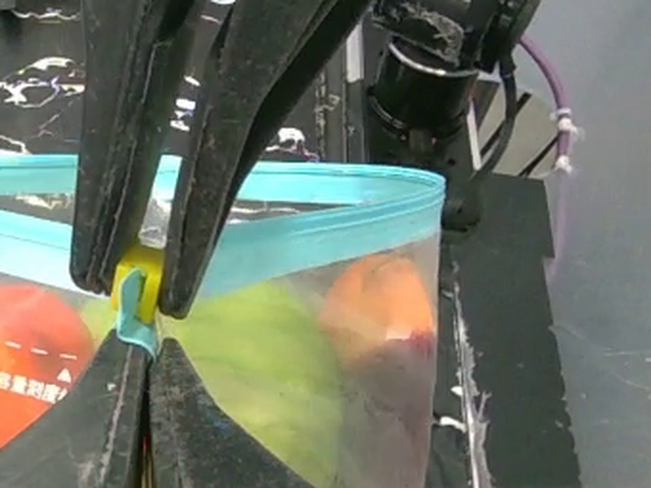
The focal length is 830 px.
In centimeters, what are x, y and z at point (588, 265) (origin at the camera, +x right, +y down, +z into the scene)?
(15.6, 1.3, 54.6)

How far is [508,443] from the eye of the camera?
1.507 ft

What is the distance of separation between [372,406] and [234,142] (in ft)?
0.273

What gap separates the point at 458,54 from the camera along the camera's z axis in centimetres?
49.4

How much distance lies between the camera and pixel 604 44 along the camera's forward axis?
2.233 ft

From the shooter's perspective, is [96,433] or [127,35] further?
[127,35]

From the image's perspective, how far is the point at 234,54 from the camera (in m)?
0.119

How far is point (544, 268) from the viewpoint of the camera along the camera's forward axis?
1.763 ft

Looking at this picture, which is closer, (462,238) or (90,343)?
(90,343)

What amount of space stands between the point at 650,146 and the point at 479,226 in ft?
0.508

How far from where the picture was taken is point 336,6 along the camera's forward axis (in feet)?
0.419

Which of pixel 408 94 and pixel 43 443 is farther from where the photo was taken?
pixel 408 94

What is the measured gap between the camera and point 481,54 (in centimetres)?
49.8

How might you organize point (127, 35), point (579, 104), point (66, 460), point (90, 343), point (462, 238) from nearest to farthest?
point (66, 460), point (127, 35), point (90, 343), point (462, 238), point (579, 104)

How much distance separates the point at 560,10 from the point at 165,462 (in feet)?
2.215

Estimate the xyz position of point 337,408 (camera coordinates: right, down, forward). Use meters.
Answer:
(0.002, 0.035, 0.178)

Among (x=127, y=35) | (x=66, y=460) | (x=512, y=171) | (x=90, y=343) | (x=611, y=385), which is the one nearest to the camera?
(x=66, y=460)

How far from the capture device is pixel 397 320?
0.190 meters

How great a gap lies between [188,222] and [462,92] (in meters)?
0.439

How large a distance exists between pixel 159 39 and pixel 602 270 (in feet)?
1.531

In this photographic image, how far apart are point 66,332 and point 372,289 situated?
6.6 centimetres

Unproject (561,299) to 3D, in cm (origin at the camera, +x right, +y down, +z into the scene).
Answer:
(13.5, 3.3, 52.5)

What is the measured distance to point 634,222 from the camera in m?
0.574
